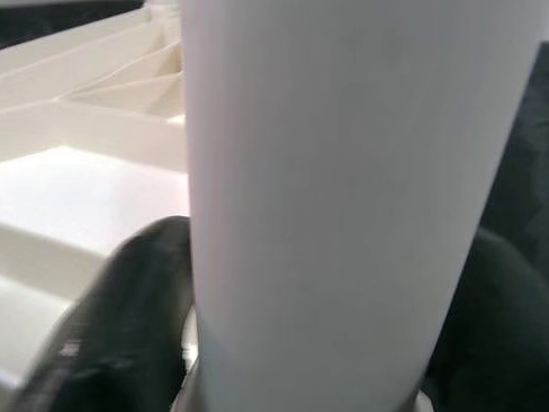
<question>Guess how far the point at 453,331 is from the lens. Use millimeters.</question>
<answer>about 65 mm</answer>
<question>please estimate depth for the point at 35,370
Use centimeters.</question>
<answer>about 5.7 cm</answer>
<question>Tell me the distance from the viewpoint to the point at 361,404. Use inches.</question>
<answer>about 2.4 in</answer>
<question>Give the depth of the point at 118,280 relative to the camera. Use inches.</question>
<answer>about 2.5 in</answer>
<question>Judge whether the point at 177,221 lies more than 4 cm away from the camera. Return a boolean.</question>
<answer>true</answer>
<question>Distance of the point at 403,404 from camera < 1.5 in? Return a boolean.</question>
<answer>false</answer>
